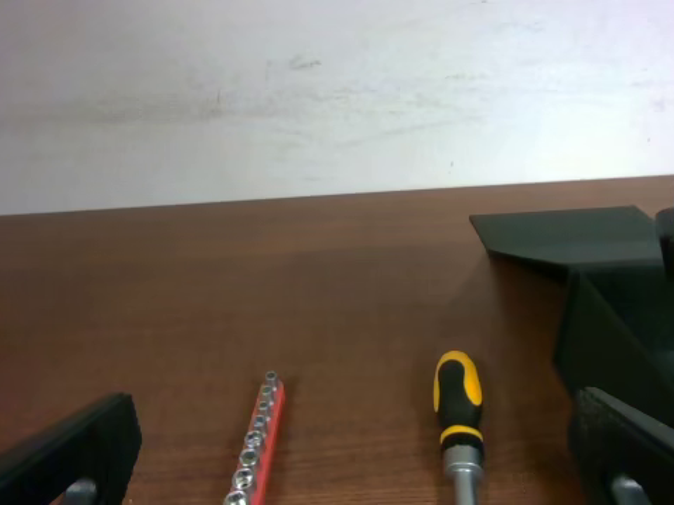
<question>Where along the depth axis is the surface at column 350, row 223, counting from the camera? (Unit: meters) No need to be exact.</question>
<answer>0.55m</answer>
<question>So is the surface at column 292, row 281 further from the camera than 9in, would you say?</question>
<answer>yes</answer>
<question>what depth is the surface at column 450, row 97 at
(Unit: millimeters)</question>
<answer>560mm</answer>
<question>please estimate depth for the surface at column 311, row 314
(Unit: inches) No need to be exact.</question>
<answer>16in</answer>
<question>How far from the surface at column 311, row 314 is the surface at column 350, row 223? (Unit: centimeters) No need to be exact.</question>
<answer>18cm</answer>
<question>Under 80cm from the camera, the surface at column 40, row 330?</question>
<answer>yes</answer>
